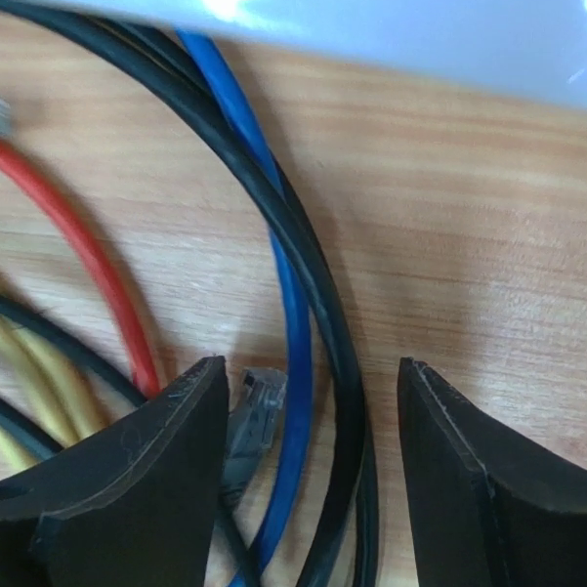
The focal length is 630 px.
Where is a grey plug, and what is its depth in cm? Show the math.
Location: (253, 416)
Endpoints: (227, 496), (272, 369)
Apparent size = sqrt((272 - 227)**2 + (496 - 369)**2) = 135 px
Actual size ~ 3.4 cm
Distance from the camera = focal length * actual size / apparent size = 630 * 3.4 / 135 = 15.9 cm
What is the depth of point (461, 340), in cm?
15.3
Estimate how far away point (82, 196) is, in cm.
15.7
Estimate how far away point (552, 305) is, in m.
0.150
